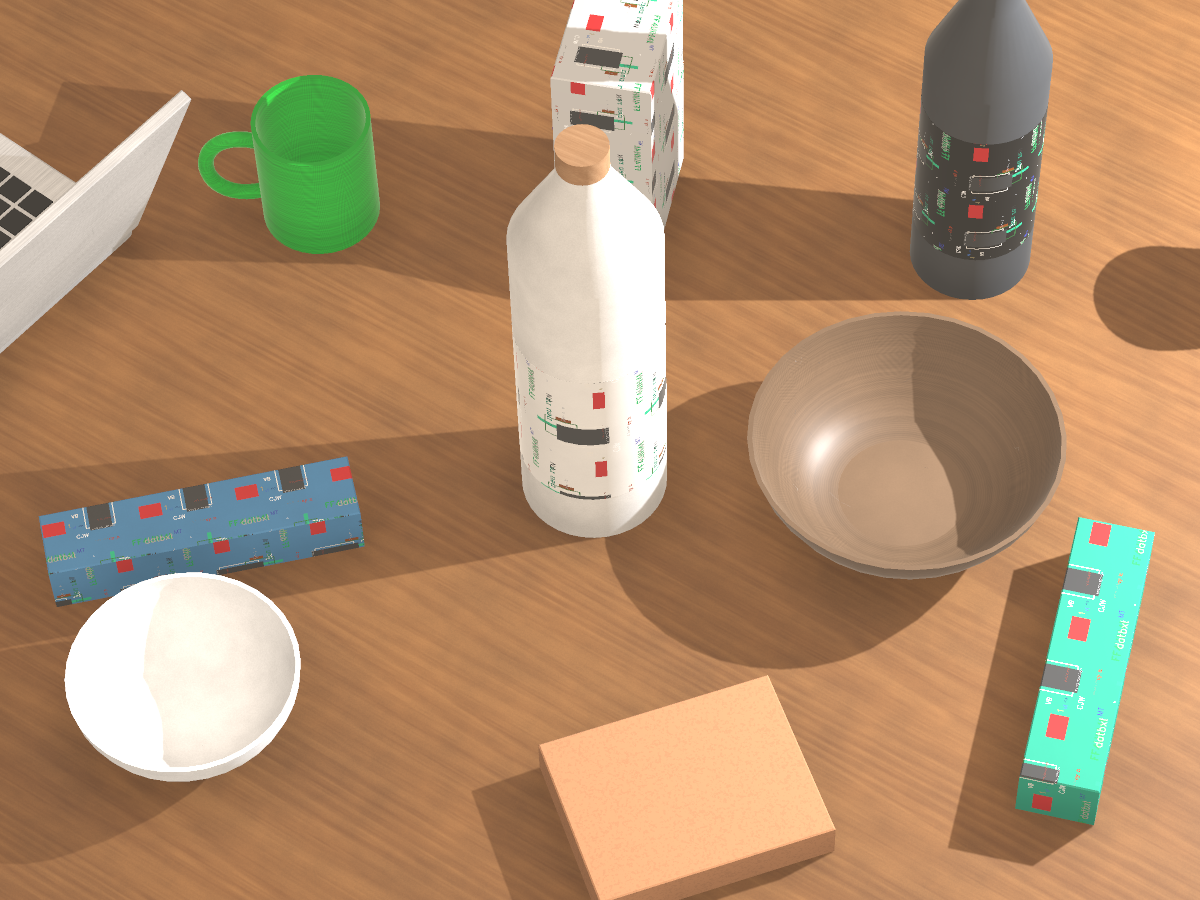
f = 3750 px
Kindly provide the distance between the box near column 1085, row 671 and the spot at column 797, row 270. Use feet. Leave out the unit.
1.2

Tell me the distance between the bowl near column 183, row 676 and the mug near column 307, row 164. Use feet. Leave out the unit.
1.1

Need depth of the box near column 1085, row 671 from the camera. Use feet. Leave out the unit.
7.0

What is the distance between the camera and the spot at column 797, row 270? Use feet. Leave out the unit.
7.7

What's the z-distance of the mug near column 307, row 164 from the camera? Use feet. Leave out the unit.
7.6

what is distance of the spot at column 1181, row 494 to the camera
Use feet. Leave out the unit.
7.4

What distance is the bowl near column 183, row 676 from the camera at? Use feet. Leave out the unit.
7.2

